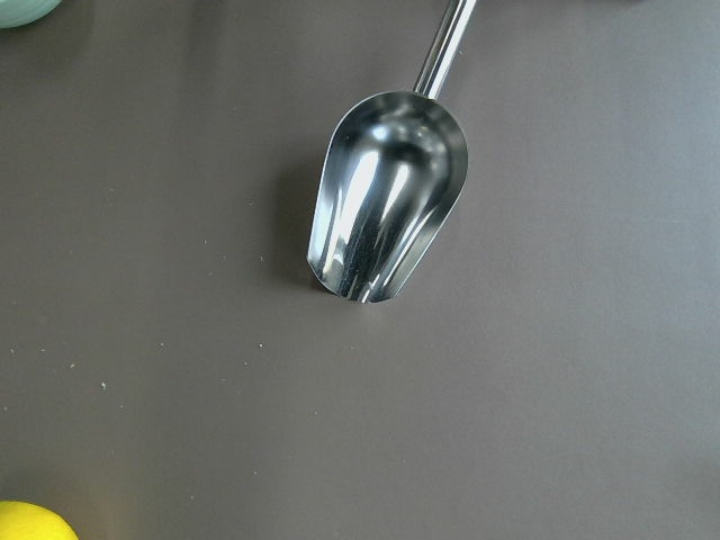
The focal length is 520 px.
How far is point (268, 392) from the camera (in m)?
0.37
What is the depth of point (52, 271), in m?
0.38
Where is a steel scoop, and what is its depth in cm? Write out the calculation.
Position in the image: (389, 197)
Edges: (335, 131), (467, 164)
Span in pixels = √((467 − 335)² + (164 − 131)²) = 136 px
Real span ≈ 9.4 cm
Depth = focal length × real span ÷ span in pixels = 520 × 9.4 ÷ 136 = 35.9 cm
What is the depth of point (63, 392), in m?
0.37
